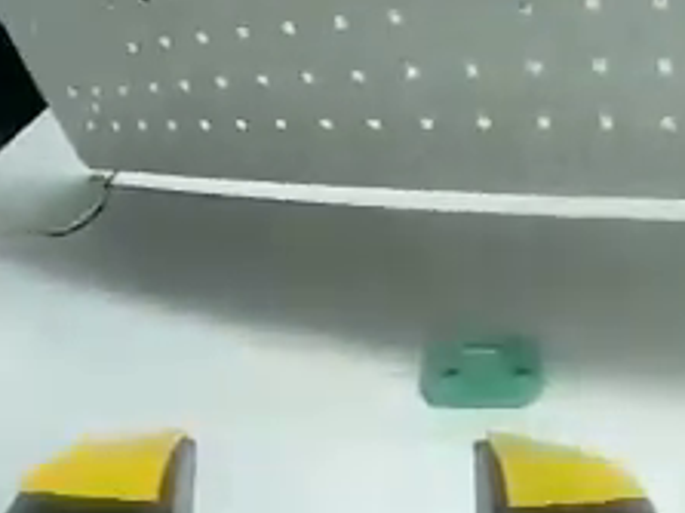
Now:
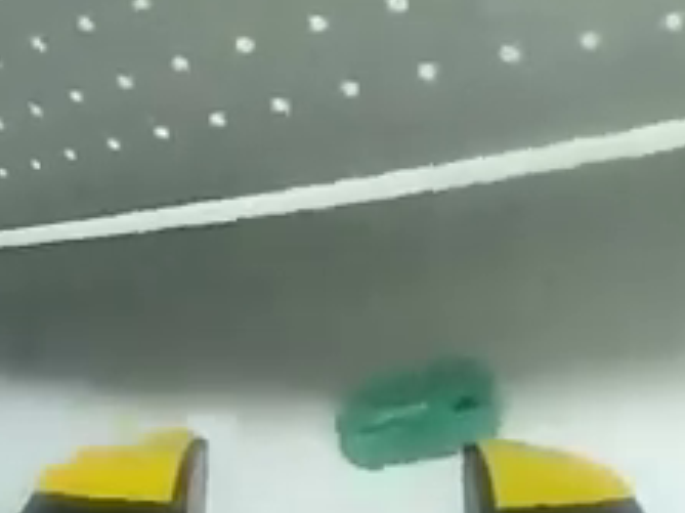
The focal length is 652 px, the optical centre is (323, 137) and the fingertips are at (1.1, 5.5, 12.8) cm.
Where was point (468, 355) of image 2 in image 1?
[527, 336]
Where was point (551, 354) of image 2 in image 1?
[592, 352]
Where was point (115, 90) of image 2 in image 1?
[290, 79]
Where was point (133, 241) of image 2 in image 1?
[264, 204]
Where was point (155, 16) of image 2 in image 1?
[339, 29]
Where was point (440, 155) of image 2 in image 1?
[536, 186]
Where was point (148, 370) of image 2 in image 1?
[264, 307]
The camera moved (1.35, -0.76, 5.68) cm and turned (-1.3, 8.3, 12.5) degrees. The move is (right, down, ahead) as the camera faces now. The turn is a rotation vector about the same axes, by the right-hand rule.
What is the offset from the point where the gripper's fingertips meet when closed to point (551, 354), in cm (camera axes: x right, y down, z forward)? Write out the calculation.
In image 1: (592, 352)
Lens distortion: large, but it mostly cancels out here
Corrected for the turn = (592, 352) rotated by (1.3, -8.3, -12.5) degrees = (522, 276)
Shift in y = 276 - 354 = -78 px
Pixels from centre = 276 - 137 = 139 px
Depth = (focal length × move down - pixels from centre × move ahead) / shift = (652 × (-0.76) - 139 × 5.68) / (-78) = (-495.52 - 789.52) / (-78) = -1285.04 / (-78) = 16.5 cm
Right of the camera ≈ 6.3 cm
Down from the camera ≈ 6.0 cm
From the fingertips = (right, down, depth) - fingertips = (6.3, 6.0, 16.5) - (1.1, 5.5, 12.8) = (5.2, 0.5, 3.7) cm
If I closed now, would that point be between the fingertips? no
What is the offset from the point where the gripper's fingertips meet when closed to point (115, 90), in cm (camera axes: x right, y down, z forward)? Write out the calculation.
In image 1: (290, 79)
Lens distortion: too large to triangulate
Depth ≈ 23.0 cm
Right of the camera ≈ -7.7 cm
Down from the camera ≈ -1.7 cm
From the fingertips = (right, down, depth) - fingertips = (-7.7, -1.7, 23.0) - (1.1, 5.5, 12.8) = (-8.8, -7.2, 10.2) cm
If I closed now, would that point be between the fingertips? no
